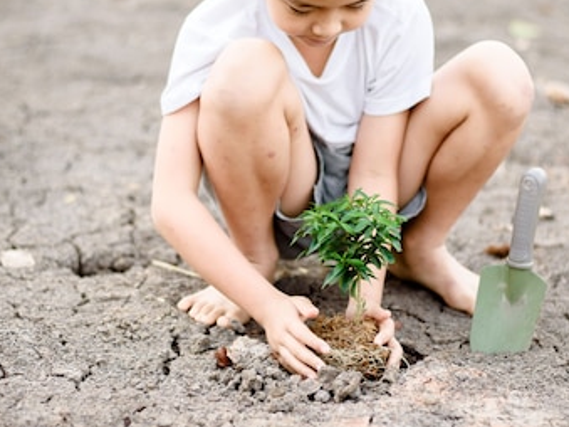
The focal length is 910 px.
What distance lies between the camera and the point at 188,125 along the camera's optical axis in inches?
79.3

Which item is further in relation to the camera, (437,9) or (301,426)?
(437,9)

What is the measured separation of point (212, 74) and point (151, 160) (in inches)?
47.8

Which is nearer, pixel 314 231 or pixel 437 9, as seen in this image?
pixel 314 231

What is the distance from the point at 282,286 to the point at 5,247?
78cm

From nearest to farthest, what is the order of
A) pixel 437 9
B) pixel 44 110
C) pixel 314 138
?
pixel 314 138
pixel 44 110
pixel 437 9

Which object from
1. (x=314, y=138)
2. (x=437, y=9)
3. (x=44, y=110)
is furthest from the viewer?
(x=437, y=9)

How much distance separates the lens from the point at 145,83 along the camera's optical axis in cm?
370

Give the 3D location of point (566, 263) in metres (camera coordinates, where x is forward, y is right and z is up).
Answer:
(2.46, 0.77, -0.14)

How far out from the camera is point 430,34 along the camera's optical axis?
6.88 feet

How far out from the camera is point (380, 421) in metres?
1.81

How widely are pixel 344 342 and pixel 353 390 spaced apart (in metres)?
0.13

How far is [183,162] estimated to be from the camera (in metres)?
2.02

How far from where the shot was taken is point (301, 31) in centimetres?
187

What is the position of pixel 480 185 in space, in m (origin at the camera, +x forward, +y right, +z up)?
(2.20, 0.48, 0.07)

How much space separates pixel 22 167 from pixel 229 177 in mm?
1223

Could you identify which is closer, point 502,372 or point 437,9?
point 502,372

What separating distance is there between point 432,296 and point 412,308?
87 mm

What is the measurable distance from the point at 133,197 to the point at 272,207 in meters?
0.82

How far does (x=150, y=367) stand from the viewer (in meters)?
2.01

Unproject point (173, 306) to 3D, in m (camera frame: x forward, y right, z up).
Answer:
(2.26, -0.27, -0.23)

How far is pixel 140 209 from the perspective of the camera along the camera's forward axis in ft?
9.05

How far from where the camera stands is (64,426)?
1814 mm
